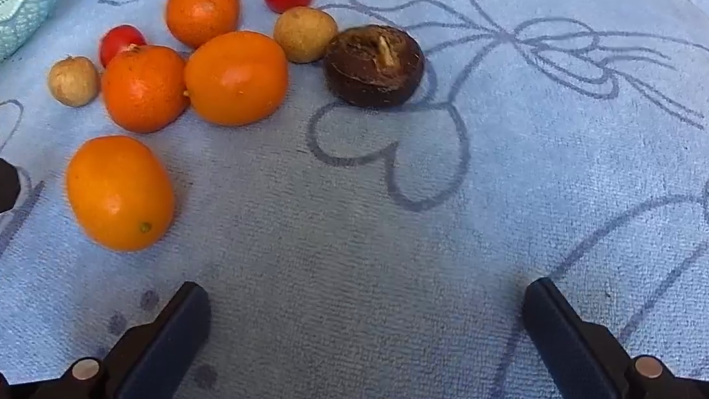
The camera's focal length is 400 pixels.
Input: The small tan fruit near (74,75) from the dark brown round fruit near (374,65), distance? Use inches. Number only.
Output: 5.7
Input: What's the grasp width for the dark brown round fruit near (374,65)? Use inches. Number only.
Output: 1.5
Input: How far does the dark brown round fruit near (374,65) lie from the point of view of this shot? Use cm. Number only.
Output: 14.6
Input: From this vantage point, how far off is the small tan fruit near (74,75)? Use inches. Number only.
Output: 6.0
